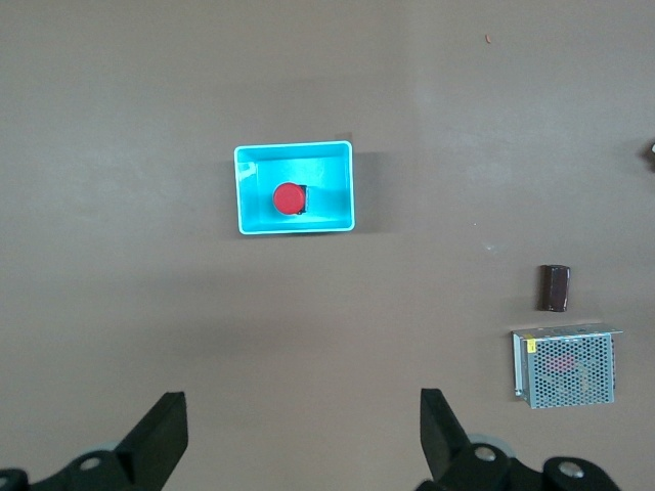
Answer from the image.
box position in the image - (334,190)
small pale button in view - No.
